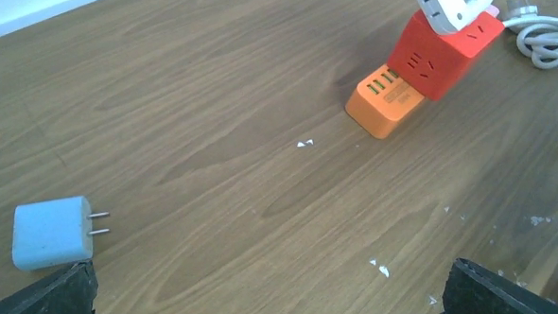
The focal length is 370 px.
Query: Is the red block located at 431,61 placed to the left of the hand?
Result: no
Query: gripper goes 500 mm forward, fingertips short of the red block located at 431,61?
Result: no
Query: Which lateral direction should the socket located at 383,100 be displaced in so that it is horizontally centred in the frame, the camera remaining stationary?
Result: left
